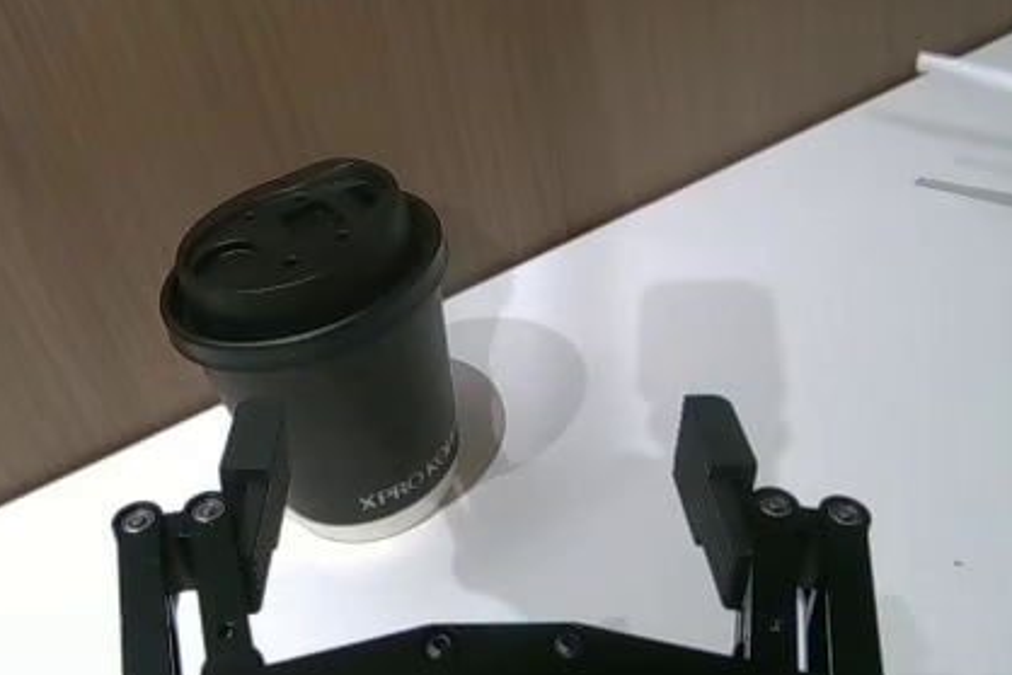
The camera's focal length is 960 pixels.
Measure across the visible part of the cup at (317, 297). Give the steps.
Real span ≈ 11.4 cm
Edges: (243, 194), (446, 477)
Span in pixels = √((446 - 243)² + (477 - 194)²) = 348 px
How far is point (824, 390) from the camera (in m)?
0.33
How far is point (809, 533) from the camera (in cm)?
15.0
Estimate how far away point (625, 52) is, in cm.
42.9
